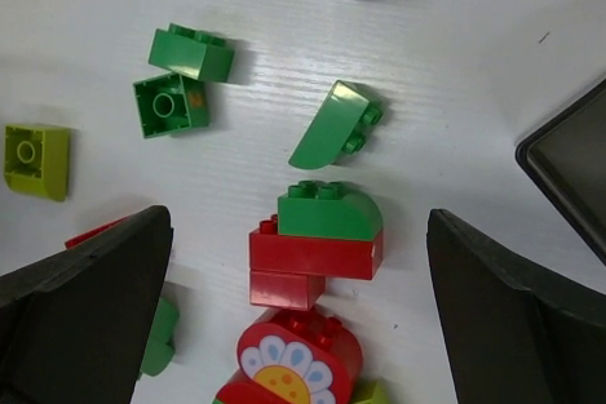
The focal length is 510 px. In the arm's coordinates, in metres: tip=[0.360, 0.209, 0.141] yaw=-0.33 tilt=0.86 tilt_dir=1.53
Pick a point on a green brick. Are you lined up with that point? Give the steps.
Green brick: pixel (36, 155)
Where the gripper would land, going straight down: (380, 178)
Offset right in the image ≈ -0.206 m
Offset up in the image ≈ 0.010 m
Image right, in the arm's axes = (cos(yaw), sin(yaw)) = (cos(-0.33), sin(-0.33)) = (0.946, -0.324)
Image up, in the arm's axes = (-sin(yaw), cos(yaw)) = (0.324, 0.946)
Move = offset right × image right + offset up × image up = -0.206 × (0.946, -0.324) + 0.010 × (0.324, 0.946) = (-0.192, 0.076) m
New position = tip + move = (0.360, 0.209) + (-0.192, 0.076) = (0.168, 0.285) m
Length of the move = √((-0.192)² + 0.076²) = 0.206 m
Lined up (within 0.02 m)? 0.206 ≥ 0.02, so no
